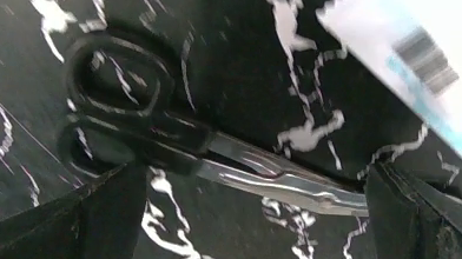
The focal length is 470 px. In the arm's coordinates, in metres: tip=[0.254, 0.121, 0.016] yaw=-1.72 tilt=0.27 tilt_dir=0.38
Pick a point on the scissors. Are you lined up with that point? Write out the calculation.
Scissors: pixel (140, 127)
Where the gripper would land: (257, 162)
Offset right in the image ≈ -0.038 m
Offset up in the image ≈ 0.010 m
Image right, in the arm's axes = (cos(yaw), sin(yaw)) = (cos(-1.72), sin(-1.72)) = (-0.149, -0.989)
Image up, in the arm's axes = (-sin(yaw), cos(yaw)) = (0.989, -0.149)
Move = offset right × image right + offset up × image up = -0.038 × (-0.149, -0.989) + 0.010 × (0.989, -0.149) = (0.016, 0.036) m
Target = tip + move = (0.254, 0.121) + (0.016, 0.036) = (0.270, 0.157) m
Distance to move = √(0.016² + 0.036²) = 0.039 m
Lined up (within 0.02 m)? 0.039 ≥ 0.02, so no
